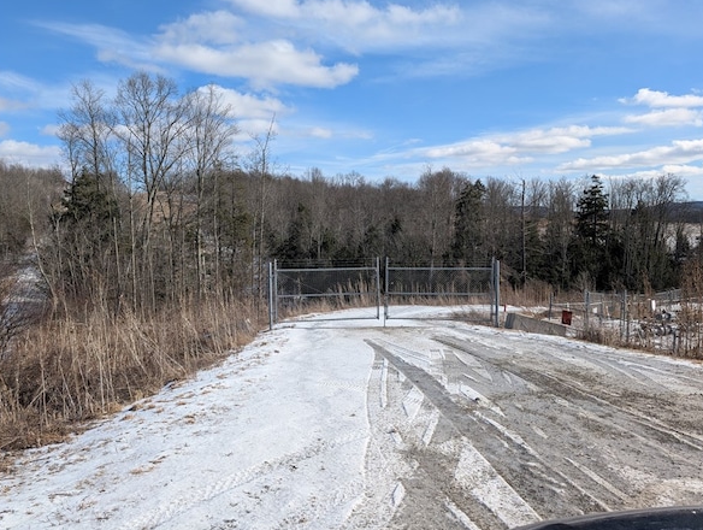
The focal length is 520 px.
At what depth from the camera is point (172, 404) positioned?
23.1 ft

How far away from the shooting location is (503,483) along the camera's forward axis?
429 centimetres

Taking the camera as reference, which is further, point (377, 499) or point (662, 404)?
point (662, 404)

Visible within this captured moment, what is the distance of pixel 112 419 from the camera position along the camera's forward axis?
6.53m

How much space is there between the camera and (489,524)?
11.7 feet

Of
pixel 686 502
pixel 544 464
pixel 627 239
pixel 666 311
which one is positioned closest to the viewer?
pixel 686 502

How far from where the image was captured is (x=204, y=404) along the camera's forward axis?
22.6ft

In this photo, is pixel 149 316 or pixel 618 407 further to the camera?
pixel 149 316

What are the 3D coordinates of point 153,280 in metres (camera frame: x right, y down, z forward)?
(-12.19, 0.93, 32.26)

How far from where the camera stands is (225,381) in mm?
8235

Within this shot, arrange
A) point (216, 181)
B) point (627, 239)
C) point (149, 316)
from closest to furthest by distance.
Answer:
point (149, 316) → point (216, 181) → point (627, 239)

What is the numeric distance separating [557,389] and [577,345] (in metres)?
4.47

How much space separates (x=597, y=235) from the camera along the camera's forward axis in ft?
185

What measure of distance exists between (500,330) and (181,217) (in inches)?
1161

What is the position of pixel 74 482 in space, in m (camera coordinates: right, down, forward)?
(-2.37, 1.85, 4.46)

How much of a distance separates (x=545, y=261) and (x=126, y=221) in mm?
41172

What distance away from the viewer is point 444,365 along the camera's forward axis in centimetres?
938

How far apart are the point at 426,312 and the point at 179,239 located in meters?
23.7

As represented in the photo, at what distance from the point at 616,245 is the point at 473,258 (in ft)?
56.7

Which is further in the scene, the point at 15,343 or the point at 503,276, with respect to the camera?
the point at 503,276

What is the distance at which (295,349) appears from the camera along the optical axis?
11.2 metres

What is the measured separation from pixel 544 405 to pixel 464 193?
2028 inches

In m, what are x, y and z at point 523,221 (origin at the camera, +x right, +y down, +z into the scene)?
(18.05, -4.61, 54.93)
